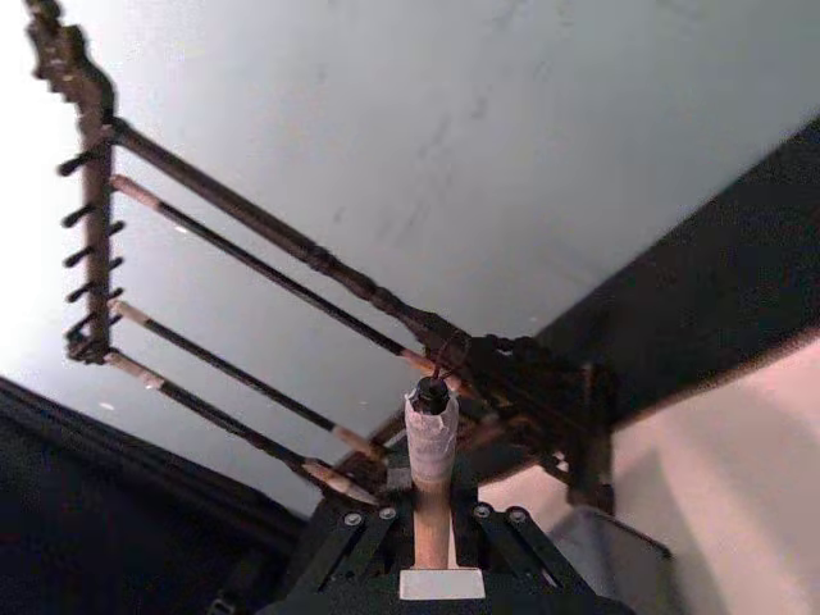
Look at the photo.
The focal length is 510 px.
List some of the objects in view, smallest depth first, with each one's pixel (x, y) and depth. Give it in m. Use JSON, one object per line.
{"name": "gray plastic bin", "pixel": [620, 563], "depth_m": 0.198}
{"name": "black rod", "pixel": [428, 328], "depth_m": 0.278}
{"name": "black rod", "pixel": [314, 469], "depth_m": 0.434}

